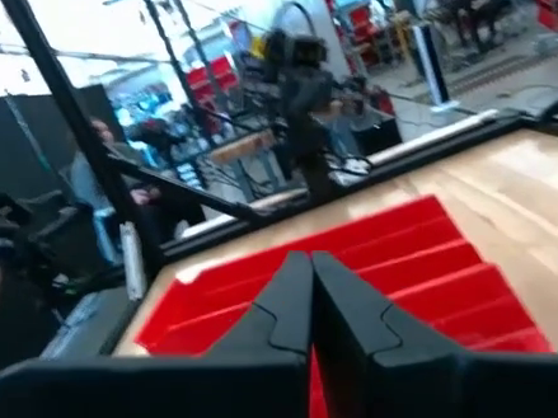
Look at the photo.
camera range to the surface at x=188, y=53:
2811 millimetres
range to the surface at x=395, y=216:
392 millimetres
farther from viewpoint the surface at x=245, y=247 vs the surface at x=268, y=62:
the surface at x=245, y=247
the surface at x=291, y=276 z distance from camera:
88 millimetres
